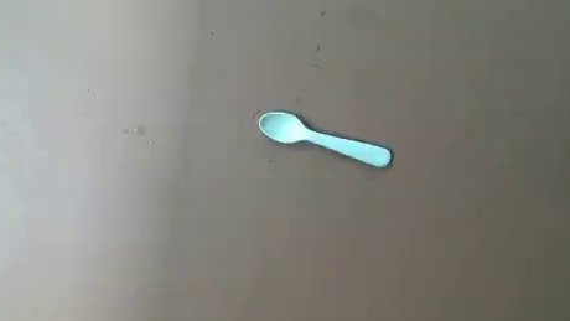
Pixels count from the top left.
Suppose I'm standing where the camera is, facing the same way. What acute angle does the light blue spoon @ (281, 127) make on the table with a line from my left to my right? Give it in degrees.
about 15°
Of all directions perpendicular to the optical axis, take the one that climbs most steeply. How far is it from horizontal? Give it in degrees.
about 9°
